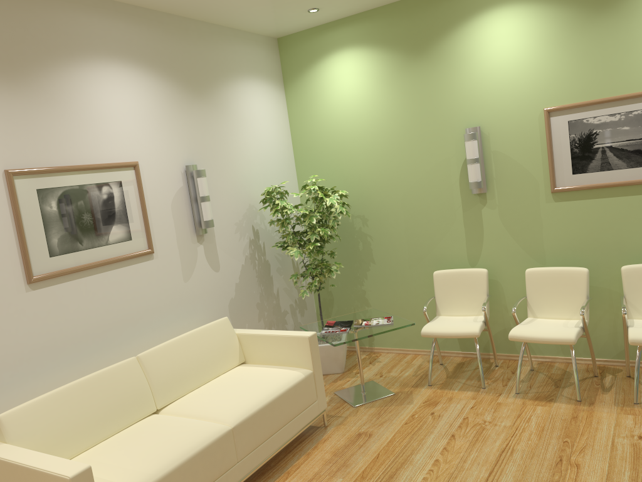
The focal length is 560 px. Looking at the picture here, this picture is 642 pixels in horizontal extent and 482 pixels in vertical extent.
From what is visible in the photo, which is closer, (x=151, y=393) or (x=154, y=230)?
(x=151, y=393)

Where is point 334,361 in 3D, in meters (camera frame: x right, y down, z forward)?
(0.13, 1.14, 5.27)

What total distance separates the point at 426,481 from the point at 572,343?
5.01 feet

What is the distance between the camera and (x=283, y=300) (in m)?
5.61

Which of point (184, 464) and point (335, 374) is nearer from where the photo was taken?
point (184, 464)

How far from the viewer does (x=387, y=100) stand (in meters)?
5.27

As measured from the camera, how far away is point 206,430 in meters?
3.27

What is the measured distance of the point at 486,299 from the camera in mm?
4743

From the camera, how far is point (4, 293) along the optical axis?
327 centimetres

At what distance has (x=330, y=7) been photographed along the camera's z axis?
195 inches

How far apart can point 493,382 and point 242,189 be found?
278 cm

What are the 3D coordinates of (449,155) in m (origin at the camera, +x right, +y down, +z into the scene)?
(1.17, -0.77, 5.05)

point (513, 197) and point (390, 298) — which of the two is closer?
point (513, 197)

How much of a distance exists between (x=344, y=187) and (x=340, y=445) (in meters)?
2.65

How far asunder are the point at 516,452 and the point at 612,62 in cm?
298

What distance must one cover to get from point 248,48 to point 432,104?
72.8 inches

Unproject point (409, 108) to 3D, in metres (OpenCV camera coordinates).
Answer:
(0.82, -1.23, 5.17)

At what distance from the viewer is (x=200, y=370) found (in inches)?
158

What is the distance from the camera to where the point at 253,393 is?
12.2 feet

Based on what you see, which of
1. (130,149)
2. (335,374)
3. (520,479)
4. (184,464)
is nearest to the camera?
(184,464)

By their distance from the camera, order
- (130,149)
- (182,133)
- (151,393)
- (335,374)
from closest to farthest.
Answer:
(151,393)
(130,149)
(182,133)
(335,374)

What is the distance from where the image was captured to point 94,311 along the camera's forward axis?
12.4 ft

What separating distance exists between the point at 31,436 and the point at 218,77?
3265mm
